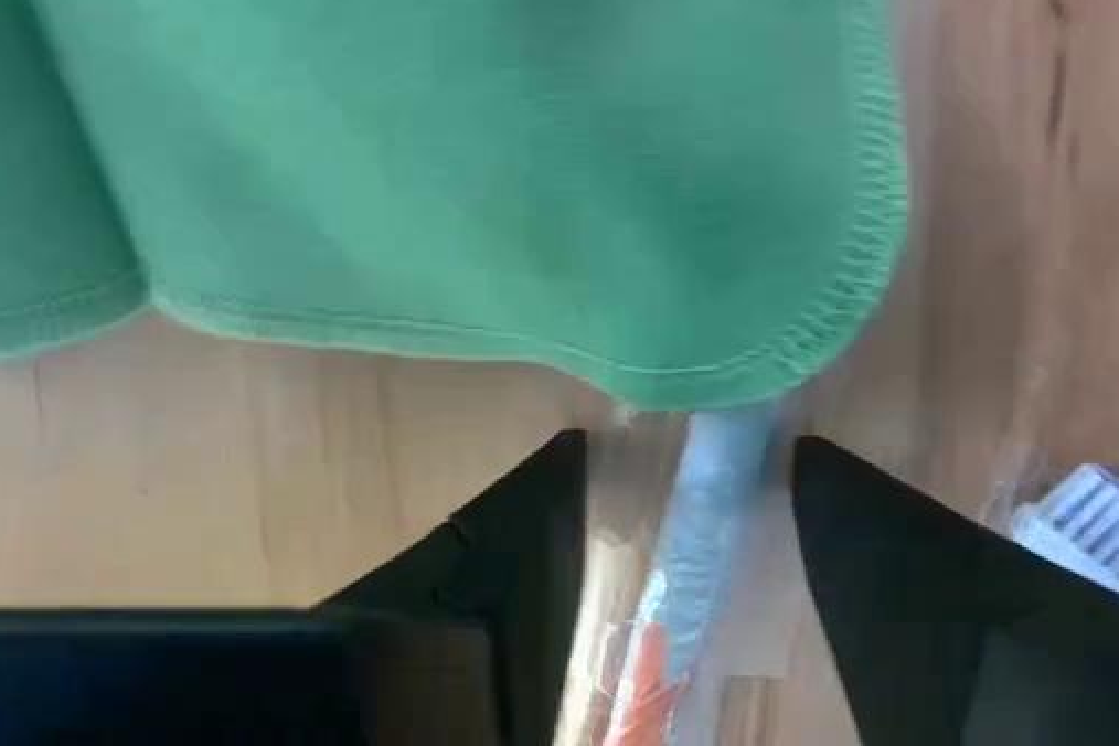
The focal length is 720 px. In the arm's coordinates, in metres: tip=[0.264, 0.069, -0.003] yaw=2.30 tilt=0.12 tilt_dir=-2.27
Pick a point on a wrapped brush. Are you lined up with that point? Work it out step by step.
Wrapped brush: at (696, 530)
Spot straight below the gripper: (694, 479)
Offset right in the picture ≈ -0.001 m
Offset up in the picture ≈ -0.006 m
Picture right, in the arm's axes = (cos(yaw), sin(yaw)) = (cos(2.30), sin(2.30)) = (-0.666, 0.746)
Picture up, in the arm's axes = (-sin(yaw), cos(yaw)) = (-0.746, -0.666)
Move = offset right * picture right + offset up * picture up = -0.001 * (-0.666, 0.746) + (-0.006) * (-0.746, -0.666) = (0.005, 0.003) m
Target = tip + move = (0.264, 0.069) + (0.005, 0.003) = (0.269, 0.072) m
Length of the move = sqrt(0.005^2 + 0.003^2) = 0.006 m
Lined up (within 0.02 m)? 0.006 < 0.02, so yes
